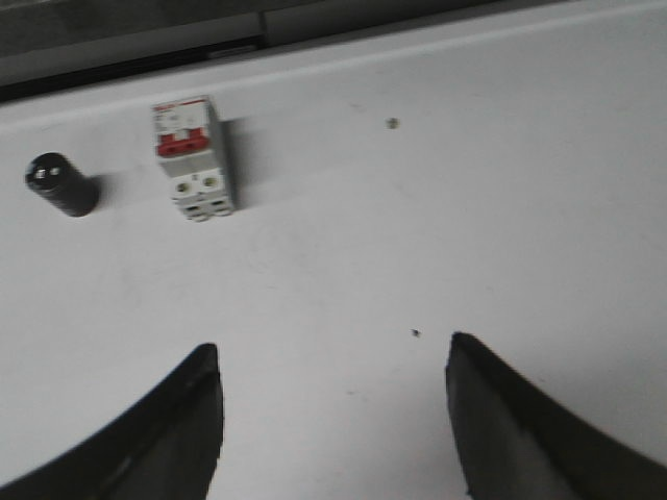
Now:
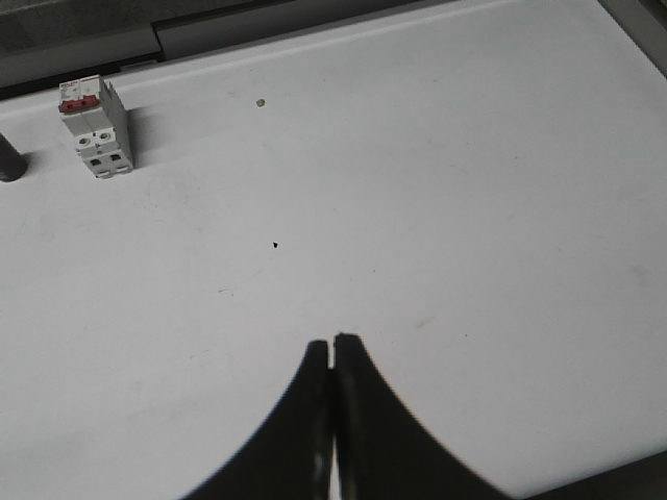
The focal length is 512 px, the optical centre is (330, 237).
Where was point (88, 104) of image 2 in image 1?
[194, 147]
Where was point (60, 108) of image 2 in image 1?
[159, 150]
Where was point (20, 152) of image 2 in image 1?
[87, 175]
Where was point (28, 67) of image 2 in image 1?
[95, 54]
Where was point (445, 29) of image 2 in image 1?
[633, 31]
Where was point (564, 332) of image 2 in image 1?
out of view
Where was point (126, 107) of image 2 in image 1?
[221, 118]
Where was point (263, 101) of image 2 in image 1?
[395, 121]
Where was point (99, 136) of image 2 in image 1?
[202, 182]
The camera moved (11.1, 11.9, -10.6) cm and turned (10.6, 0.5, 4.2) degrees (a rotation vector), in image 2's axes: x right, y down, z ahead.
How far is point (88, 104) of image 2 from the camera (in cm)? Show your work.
Match in image 1: (194, 147)
Lens distortion: small
With the camera's turn undone = (194, 147) rotated by (-10.6, -0.5, -4.2) degrees = (188, 253)
Shift in y = 253 − 104 = 149 px
Pixels from centre = 253 − 237 = 16 px
Depth = (focal length × move down − pixels from centre × move ahead) / shift = (512 × 11.9 − 16 × (-10.6)) / 149 = (6092.8 − (-169.6)) / 149 = 6262.4 / 149 = 42.0 cm
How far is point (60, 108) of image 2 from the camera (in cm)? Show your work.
Match in image 1: (159, 150)
Lens distortion: small
With the camera's turn undone = (159, 150) rotated by (-10.6, -0.5, -4.2) degrees = (154, 258)
Shift in y = 258 − 108 = 150 px
Pixels from centre = 258 − 237 = 21 px
Depth = (focal length × move down − pixels from centre × move ahead) / shift = (512 × 11.9 − 21 × (-10.6)) / 150 = (6092.8 − (-222.6)) / 150 = 6315.4 / 150 = 42.1 cm
